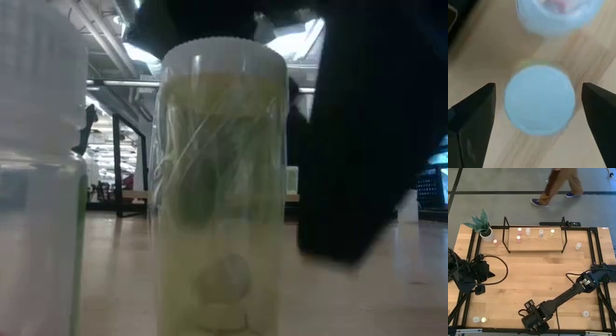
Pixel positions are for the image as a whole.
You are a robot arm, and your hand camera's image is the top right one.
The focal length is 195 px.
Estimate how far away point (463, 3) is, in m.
0.12
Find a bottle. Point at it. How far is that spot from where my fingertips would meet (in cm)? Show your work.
Where the fingertips would meet: pixel (537, 95), depth ≈ 10.9 cm
Bottle: pixel (540, 99), depth ≈ 7.4 cm
Ahead = object depth − fingertip depth = 7.4 − 10.9 = -3.5 cm
Right of the fingertips ≈ -0.2 cm
Down from the fingertips ≈ -0.4 cm
Distance = √(ahead² + right² + down²) = √((-3.5)² + (-0.2)² + (-0.4)²) = 3.5 cm
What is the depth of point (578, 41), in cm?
13.4
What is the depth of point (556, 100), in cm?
7.4
